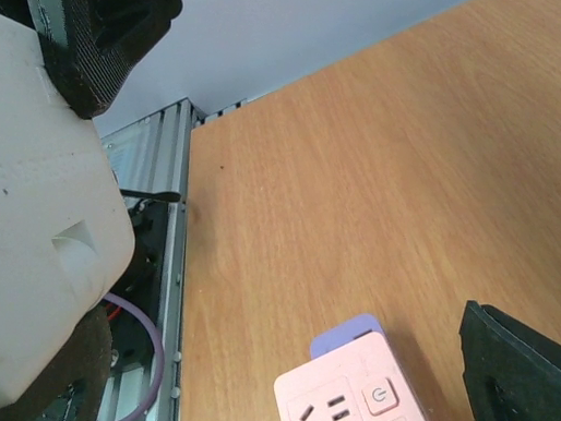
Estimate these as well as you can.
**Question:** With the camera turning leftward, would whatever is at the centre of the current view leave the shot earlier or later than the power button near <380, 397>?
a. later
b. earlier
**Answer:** a. later

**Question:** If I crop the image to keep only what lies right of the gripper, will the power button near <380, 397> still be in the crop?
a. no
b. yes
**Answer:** b. yes

